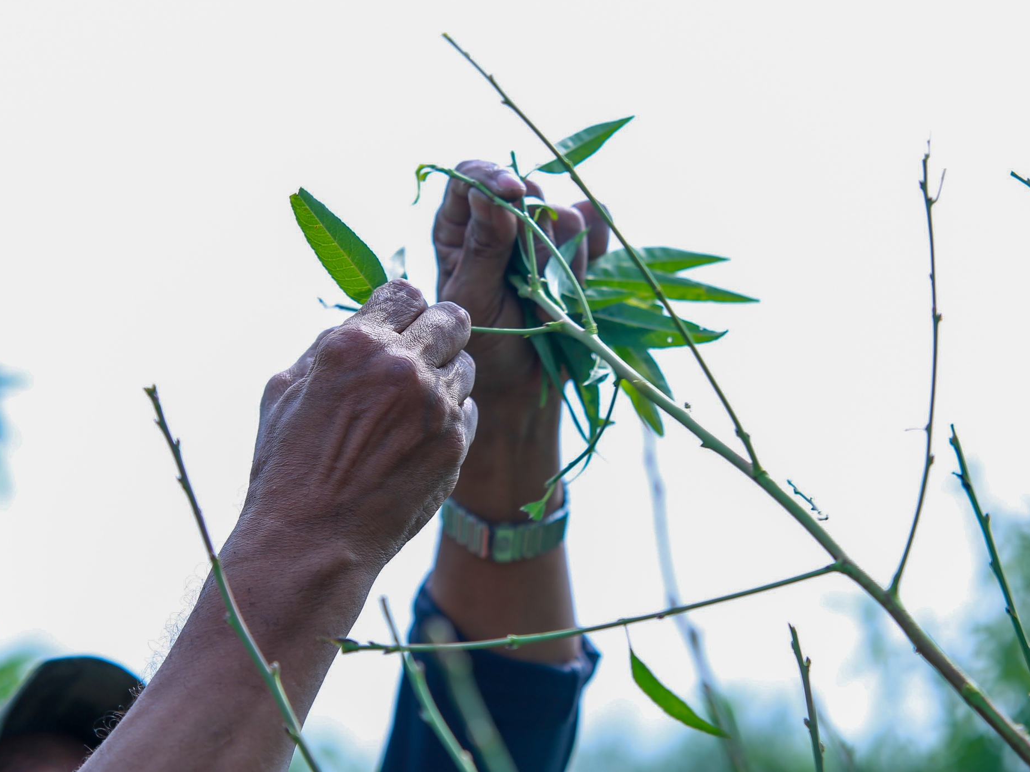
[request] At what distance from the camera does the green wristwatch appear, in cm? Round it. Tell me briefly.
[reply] It's roughly 67 centimetres from the lens.
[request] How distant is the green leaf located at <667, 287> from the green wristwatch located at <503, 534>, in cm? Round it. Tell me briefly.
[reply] Roughly 19 centimetres.
